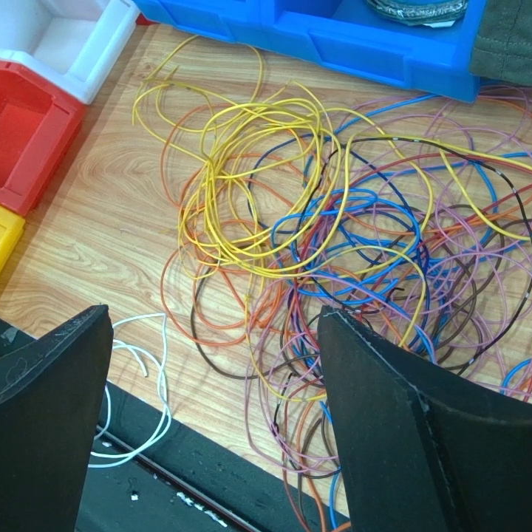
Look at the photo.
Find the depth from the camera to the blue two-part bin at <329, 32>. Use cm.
31.5 cm
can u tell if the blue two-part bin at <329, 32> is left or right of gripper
right
